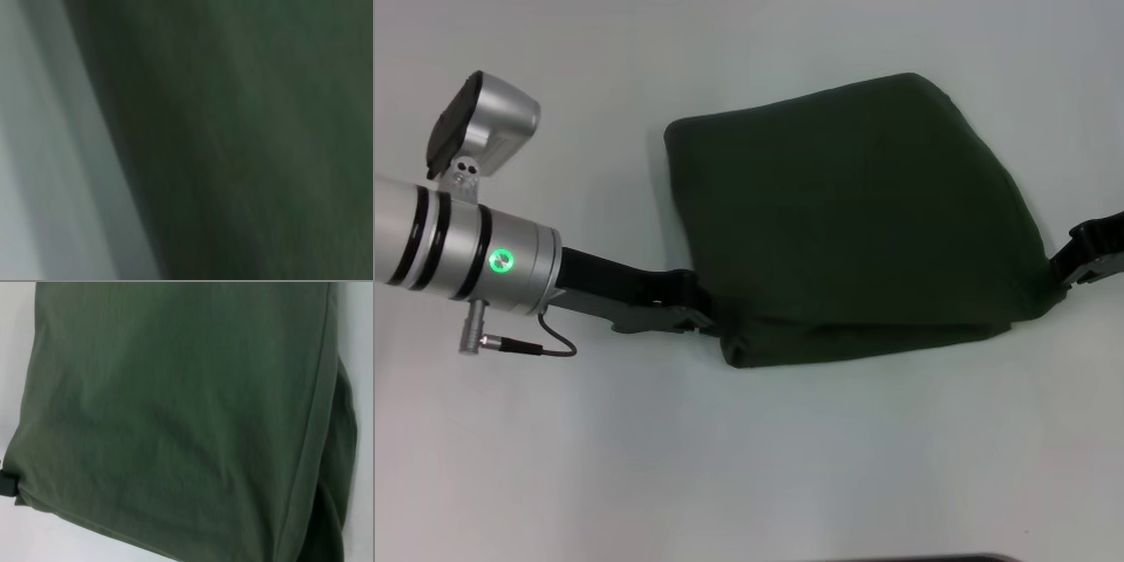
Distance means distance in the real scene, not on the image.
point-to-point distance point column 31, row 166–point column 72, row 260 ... 2.2cm
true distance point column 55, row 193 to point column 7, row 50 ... 3.1cm
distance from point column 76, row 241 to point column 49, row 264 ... 0.9cm
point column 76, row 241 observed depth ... 16.8cm
